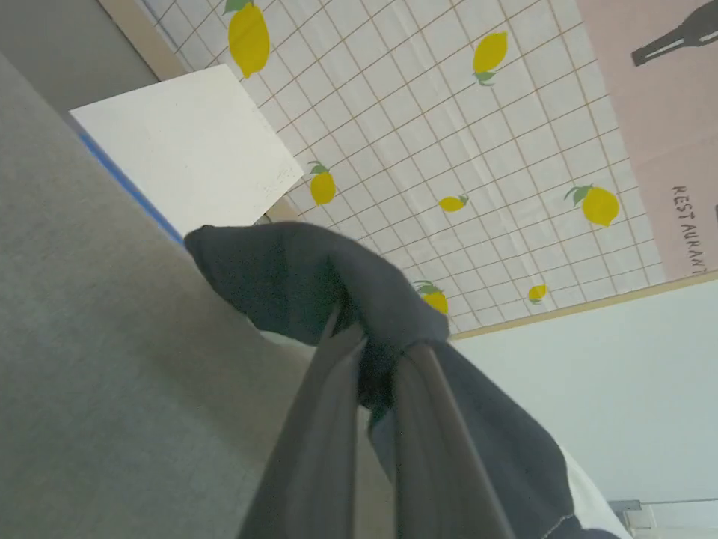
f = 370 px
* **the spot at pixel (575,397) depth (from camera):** 1.101m.
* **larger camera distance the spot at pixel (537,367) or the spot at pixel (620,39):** The spot at pixel (537,367).
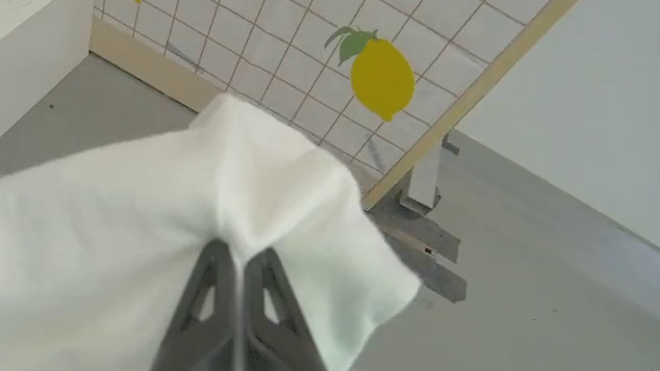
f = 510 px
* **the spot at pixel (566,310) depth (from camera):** 0.891m.
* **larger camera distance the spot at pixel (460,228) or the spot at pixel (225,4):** The spot at pixel (460,228).
